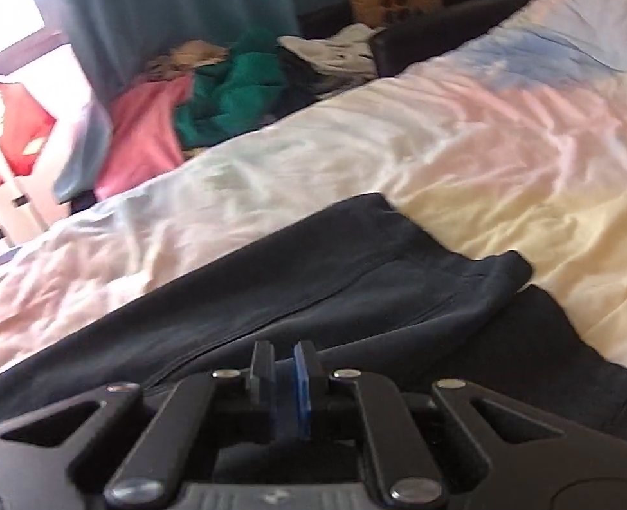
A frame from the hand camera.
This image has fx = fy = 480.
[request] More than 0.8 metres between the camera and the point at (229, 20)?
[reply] Yes.
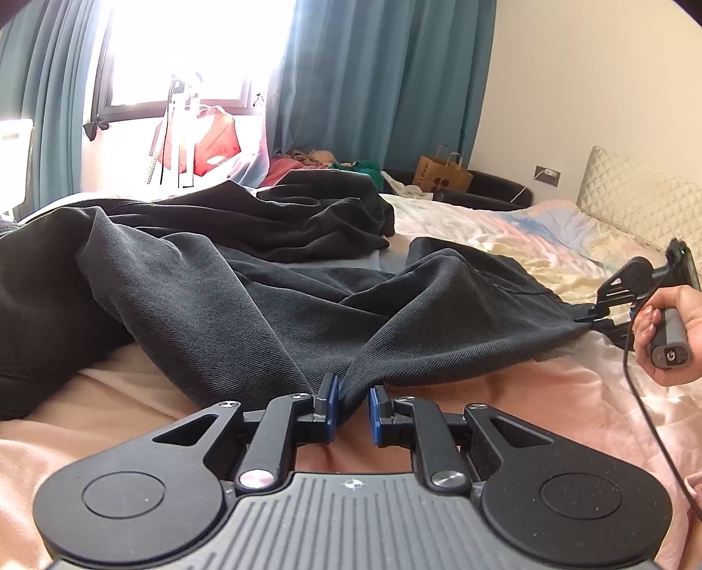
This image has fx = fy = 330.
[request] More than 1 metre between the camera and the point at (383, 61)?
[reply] Yes.
